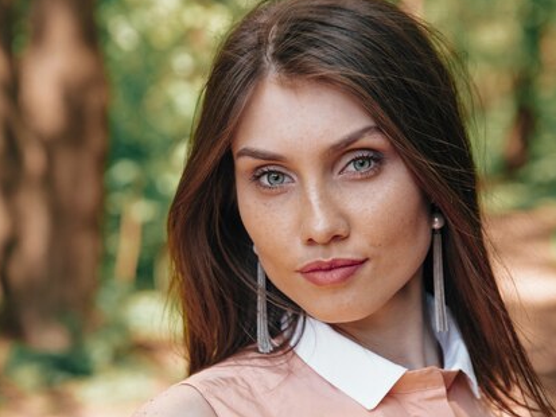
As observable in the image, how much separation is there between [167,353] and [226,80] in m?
5.82

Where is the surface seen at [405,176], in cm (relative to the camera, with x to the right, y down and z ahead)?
(21, -5, 146)

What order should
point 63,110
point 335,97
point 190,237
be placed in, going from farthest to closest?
point 63,110, point 190,237, point 335,97

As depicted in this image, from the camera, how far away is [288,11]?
1.49m

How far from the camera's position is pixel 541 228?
45.3ft

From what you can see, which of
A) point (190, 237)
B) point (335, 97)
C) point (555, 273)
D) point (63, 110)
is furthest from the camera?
point (555, 273)

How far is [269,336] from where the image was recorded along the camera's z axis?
157cm

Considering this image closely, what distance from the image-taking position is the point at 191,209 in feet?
5.29

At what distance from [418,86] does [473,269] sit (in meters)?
0.40

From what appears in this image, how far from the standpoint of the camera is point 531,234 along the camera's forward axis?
13.2 metres

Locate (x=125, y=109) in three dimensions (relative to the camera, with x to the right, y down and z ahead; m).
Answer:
(-1.35, -0.88, 7.83)

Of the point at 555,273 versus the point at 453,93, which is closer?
the point at 453,93

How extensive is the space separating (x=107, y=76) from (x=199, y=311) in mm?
5280

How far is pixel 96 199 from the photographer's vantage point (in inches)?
262

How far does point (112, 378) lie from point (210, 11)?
3.39 metres

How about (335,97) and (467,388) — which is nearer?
(335,97)

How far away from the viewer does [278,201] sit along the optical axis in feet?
4.67

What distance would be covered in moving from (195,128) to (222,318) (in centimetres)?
35

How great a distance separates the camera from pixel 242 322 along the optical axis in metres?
1.63

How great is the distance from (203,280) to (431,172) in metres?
0.46

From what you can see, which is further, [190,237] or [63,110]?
[63,110]

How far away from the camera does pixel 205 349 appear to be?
1.64m

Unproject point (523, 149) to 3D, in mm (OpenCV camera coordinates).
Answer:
(5245, -1253, 19464)
